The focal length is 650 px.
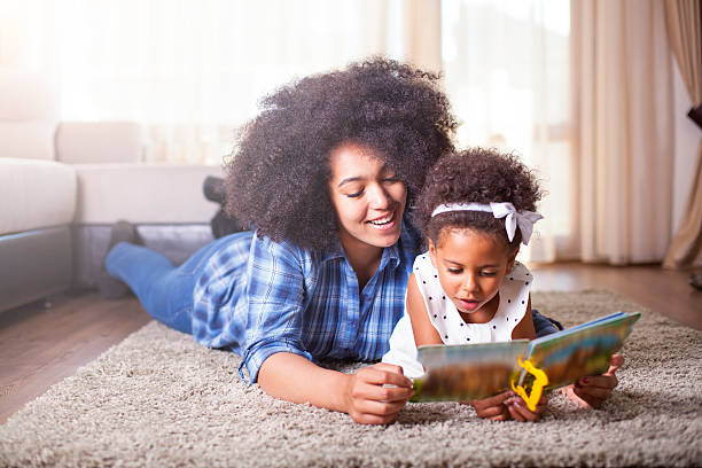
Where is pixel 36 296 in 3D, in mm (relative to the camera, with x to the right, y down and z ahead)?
(-1108, 220, 2281)

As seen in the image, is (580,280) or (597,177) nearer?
(580,280)

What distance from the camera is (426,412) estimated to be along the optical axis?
1172 millimetres

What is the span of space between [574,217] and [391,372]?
9.78 feet

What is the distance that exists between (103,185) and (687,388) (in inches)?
88.2

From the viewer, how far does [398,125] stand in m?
1.36

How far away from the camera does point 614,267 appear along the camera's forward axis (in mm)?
3514

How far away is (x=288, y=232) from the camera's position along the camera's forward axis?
1.39 meters

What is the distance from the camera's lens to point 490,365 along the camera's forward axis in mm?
1025

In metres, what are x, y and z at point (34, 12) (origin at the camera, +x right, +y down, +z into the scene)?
(-1.85, -1.30, 3.80)

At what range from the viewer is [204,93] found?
3.83m

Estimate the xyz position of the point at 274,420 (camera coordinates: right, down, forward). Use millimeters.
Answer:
(-134, 327, 1138)

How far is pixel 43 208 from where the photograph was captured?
2324 mm

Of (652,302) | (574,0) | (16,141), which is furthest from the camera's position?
(574,0)

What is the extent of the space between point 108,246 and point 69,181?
29 centimetres

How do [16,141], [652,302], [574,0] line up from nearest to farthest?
[652,302] → [16,141] → [574,0]

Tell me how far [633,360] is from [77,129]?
2.66 meters

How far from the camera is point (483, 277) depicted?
1.17 metres

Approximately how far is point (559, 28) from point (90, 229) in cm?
270

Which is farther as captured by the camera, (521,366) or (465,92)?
(465,92)

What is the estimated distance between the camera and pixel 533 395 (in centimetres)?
107

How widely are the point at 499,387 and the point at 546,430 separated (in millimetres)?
101

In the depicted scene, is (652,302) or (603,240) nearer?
(652,302)
